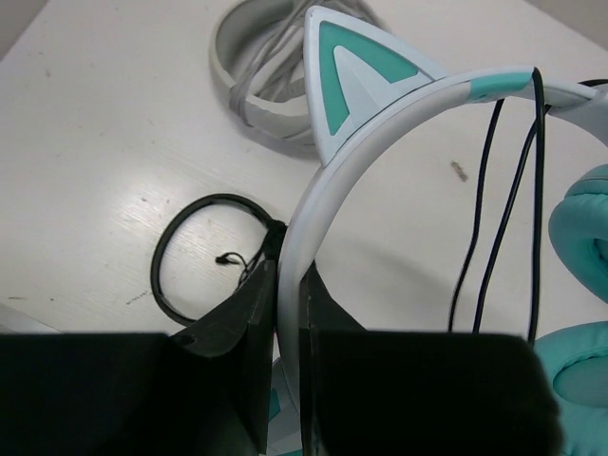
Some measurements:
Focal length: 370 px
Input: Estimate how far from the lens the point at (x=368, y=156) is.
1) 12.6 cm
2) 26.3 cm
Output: 1
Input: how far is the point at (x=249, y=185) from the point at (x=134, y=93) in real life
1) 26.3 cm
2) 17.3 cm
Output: 2
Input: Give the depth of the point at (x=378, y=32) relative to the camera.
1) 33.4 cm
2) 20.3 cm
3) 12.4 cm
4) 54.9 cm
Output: 3
